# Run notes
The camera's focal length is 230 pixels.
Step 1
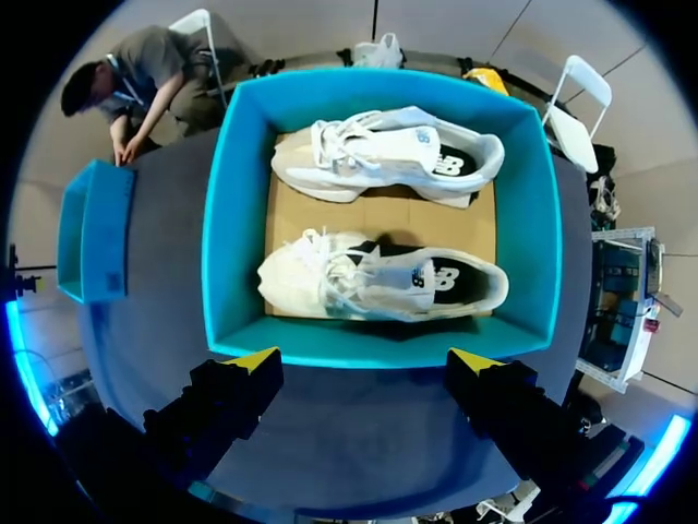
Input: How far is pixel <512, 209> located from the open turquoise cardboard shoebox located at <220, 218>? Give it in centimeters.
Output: about 36.8 cm
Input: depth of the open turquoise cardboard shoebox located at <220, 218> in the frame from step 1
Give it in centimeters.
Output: about 19.5 cm
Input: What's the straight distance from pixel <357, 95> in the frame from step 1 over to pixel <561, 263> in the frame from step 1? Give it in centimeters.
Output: about 30.8 cm
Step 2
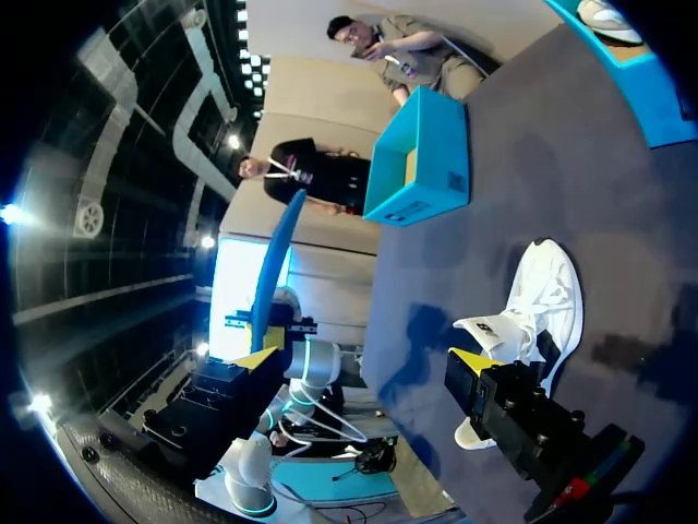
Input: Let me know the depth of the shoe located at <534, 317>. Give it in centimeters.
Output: about 19.7 cm
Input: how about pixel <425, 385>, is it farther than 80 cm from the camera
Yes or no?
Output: no
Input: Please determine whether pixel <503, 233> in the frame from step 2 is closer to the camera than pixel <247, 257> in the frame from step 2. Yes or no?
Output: yes
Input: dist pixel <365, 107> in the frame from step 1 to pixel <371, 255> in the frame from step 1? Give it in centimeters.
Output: about 19.7 cm
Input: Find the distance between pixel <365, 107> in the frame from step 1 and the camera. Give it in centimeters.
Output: about 24.6 cm
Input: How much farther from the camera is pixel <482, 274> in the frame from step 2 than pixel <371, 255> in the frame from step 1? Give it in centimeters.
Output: 16.6 cm
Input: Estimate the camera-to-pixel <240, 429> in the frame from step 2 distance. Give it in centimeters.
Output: about 5.9 cm
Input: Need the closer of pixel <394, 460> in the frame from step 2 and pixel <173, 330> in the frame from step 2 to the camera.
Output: pixel <394, 460> in the frame from step 2
